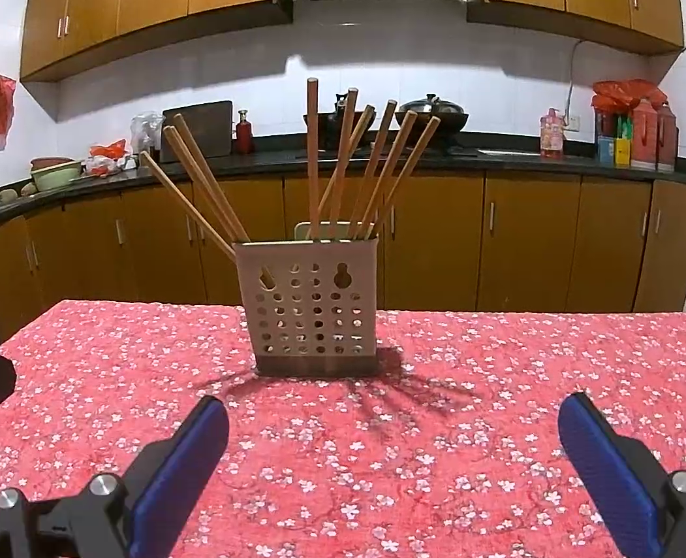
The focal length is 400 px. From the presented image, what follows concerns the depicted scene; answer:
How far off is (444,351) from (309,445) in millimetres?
198

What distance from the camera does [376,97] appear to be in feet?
6.066

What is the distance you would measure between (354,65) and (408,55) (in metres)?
0.274

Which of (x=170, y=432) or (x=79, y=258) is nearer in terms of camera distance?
(x=170, y=432)

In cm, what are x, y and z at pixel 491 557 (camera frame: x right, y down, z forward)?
(8.7, 17.4, 19.3)

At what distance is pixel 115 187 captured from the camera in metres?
1.527

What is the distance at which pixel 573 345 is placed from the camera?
1.395 ft

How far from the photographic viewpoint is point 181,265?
1619mm

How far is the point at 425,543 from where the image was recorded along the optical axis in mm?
211

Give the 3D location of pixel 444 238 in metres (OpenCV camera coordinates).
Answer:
(0.384, -0.158, 1.496)

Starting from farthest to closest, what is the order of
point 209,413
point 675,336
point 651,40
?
1. point 651,40
2. point 675,336
3. point 209,413

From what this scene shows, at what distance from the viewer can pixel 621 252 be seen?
144.1cm

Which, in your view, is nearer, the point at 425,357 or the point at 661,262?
the point at 425,357

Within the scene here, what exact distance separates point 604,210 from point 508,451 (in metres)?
1.518

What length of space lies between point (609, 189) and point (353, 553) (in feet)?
5.488

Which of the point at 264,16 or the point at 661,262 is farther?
the point at 264,16

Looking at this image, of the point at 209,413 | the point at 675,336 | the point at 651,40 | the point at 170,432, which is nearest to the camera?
the point at 209,413

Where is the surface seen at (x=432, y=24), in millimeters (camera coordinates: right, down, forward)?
(408, -1288, 1695)

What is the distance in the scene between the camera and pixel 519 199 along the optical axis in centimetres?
141.8

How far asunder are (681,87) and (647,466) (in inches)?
91.35

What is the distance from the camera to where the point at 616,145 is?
159.1cm

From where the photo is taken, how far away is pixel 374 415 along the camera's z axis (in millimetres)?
341

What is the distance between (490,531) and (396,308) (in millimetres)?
1407
